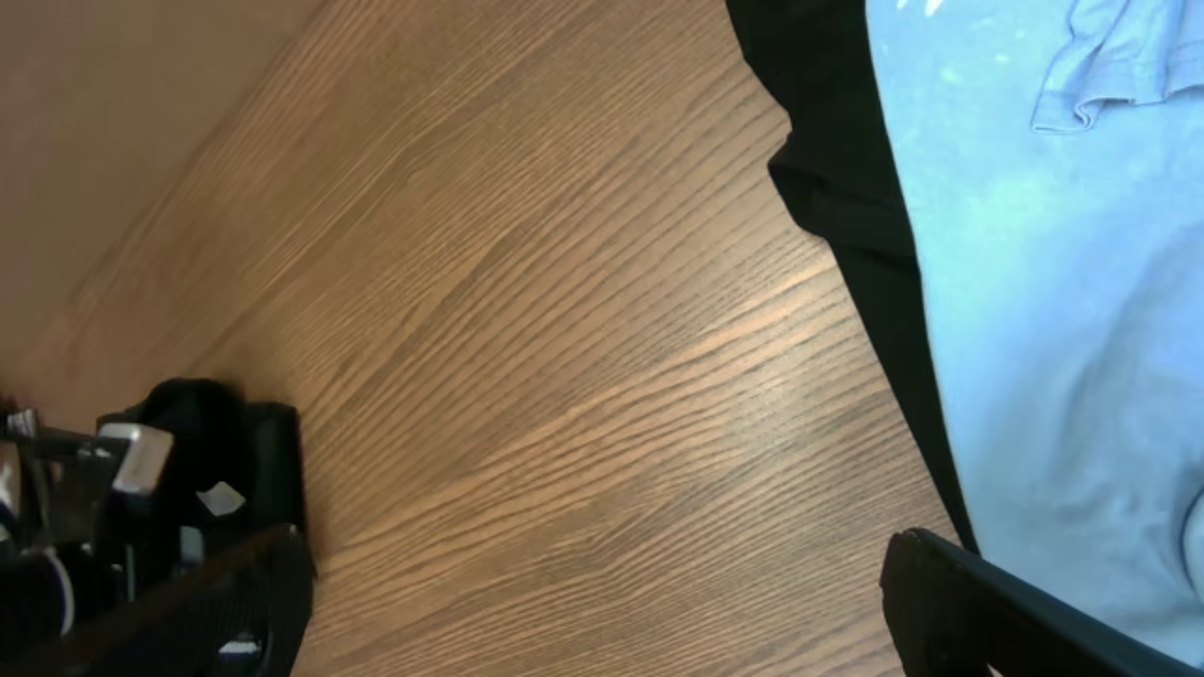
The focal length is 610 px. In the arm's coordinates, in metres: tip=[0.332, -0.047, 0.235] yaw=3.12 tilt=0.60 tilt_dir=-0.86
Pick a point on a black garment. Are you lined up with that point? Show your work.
Black garment: pixel (804, 36)
Going straight down, the gripper lands at: (793, 405)
Error right in the picture ≈ 0.006 m
Error up in the picture ≈ 0.186 m
Picture right, in the arm's axes = (cos(yaw), sin(yaw)) = (cos(3.12), sin(3.12)) = (-1.000, 0.022)
Picture up, in the arm's axes = (-sin(yaw), cos(yaw)) = (-0.022, -1.000)
Move = error right · picture right + error up · picture up = 0.006 · (-1.000, 0.022) + 0.186 · (-0.022, -1.000) = (-0.010, -0.186) m
Target = tip + move = (0.332, -0.047) + (-0.010, -0.186) = (0.322, -0.233) m
Length of the move = √((-0.010)² + (-0.186)²) = 0.186 m
Lined up (within 0.02 m)? 0.186 ≥ 0.02, so no
